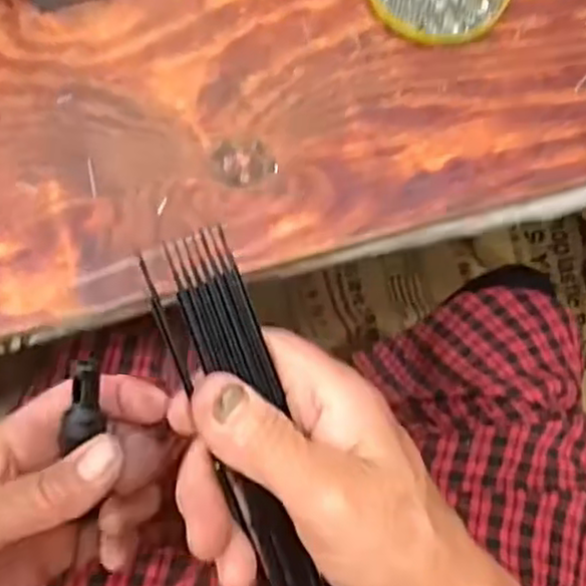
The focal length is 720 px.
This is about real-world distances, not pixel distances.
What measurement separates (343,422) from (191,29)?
25.2 centimetres

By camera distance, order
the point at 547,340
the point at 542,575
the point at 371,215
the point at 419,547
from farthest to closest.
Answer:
the point at 547,340 > the point at 542,575 > the point at 371,215 > the point at 419,547

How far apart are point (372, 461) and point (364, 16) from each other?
267 mm

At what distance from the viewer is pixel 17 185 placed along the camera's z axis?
0.381 metres

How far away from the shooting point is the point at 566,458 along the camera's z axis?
0.542m

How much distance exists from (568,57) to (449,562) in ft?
0.973

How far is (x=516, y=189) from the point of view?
394 mm

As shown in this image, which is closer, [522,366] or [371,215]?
[371,215]

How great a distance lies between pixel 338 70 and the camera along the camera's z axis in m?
0.399

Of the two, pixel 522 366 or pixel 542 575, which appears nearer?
pixel 542 575

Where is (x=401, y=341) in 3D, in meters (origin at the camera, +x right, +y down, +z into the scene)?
(0.100, 0.045, 0.664)

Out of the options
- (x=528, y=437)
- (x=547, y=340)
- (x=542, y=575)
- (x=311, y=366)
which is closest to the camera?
(x=311, y=366)

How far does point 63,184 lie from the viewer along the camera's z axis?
1.255ft

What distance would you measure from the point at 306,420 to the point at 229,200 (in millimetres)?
156

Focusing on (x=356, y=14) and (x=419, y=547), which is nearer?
(x=419, y=547)

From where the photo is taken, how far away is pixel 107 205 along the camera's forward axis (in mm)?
382

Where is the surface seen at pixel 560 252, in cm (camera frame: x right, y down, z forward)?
(44.3, -6.7, 118.2)

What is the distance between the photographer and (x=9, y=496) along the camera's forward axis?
269 mm

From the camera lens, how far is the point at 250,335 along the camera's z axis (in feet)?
0.895

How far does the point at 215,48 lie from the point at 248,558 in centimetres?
27.1

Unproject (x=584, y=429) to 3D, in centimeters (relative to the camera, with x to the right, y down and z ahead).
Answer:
(22.2, 10.4, 54.6)

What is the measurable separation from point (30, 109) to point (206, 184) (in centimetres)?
10.3

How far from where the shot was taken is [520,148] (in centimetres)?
39.4
